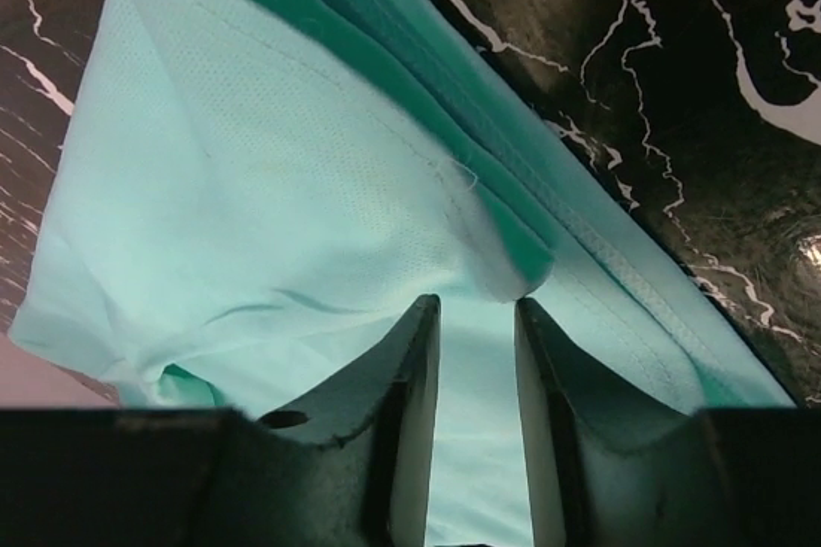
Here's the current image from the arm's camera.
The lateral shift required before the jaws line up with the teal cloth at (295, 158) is 0.04 m to the left.
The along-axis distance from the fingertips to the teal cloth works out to 0.02 m.
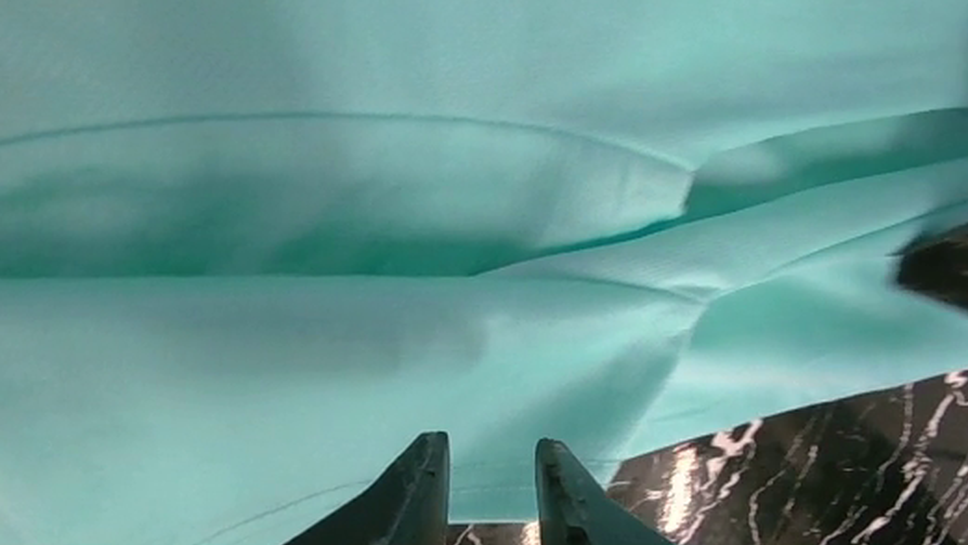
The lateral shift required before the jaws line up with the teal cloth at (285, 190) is 0.05 m to the left.
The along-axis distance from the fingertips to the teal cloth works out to 0.05 m.
